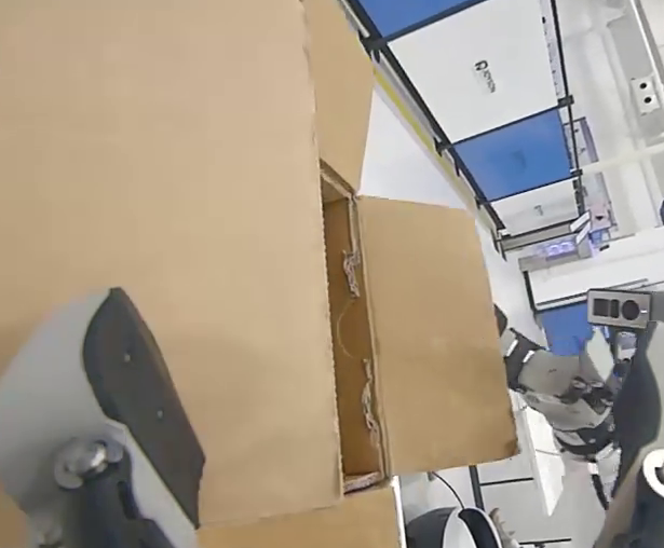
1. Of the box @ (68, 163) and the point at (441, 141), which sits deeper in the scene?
point at (441, 141)
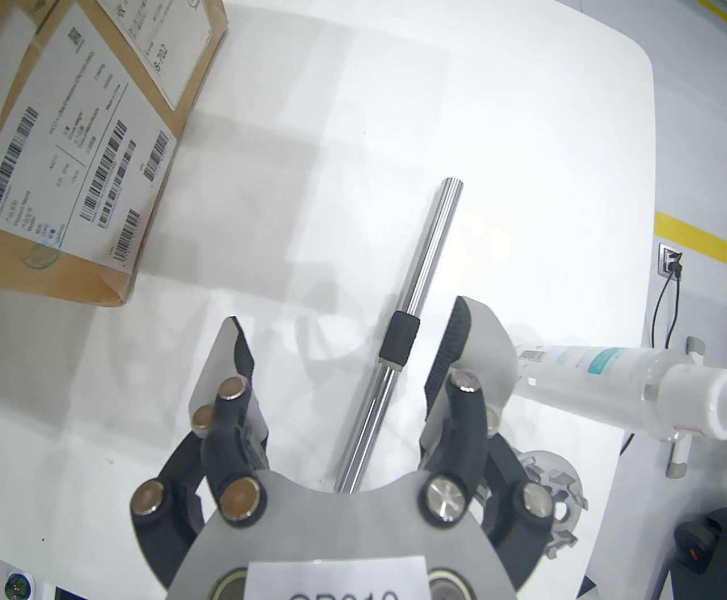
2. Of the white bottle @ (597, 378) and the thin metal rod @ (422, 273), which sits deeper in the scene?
thin metal rod
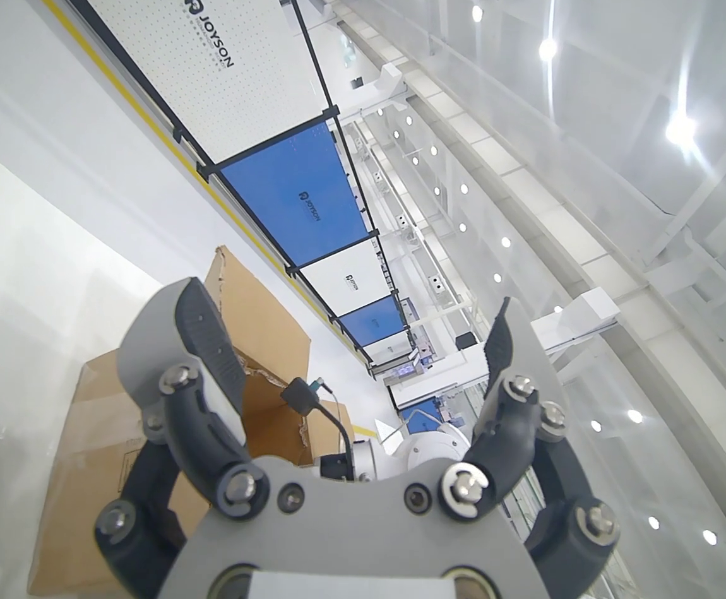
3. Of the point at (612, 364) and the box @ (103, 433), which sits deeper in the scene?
point at (612, 364)
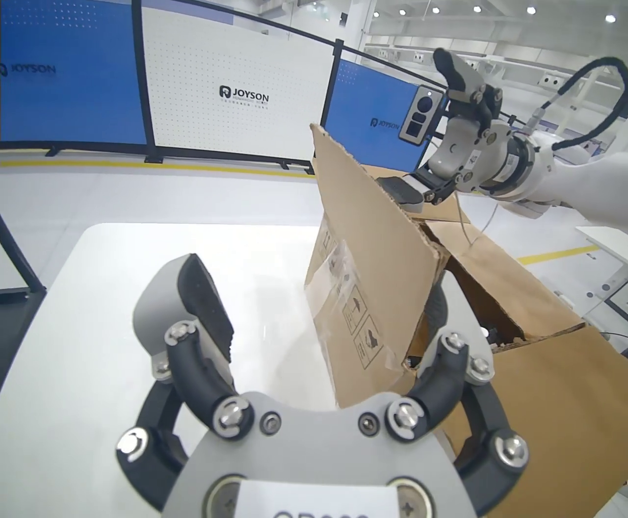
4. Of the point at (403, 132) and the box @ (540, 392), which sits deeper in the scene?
point at (403, 132)
